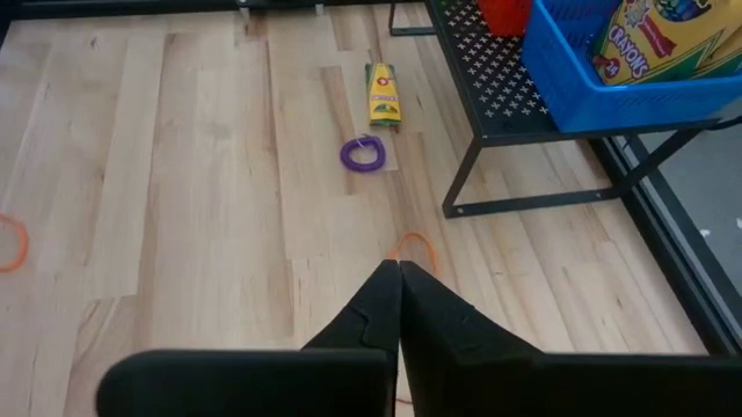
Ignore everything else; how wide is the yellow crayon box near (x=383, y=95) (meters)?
0.038m

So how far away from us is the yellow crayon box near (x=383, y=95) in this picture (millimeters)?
464mm

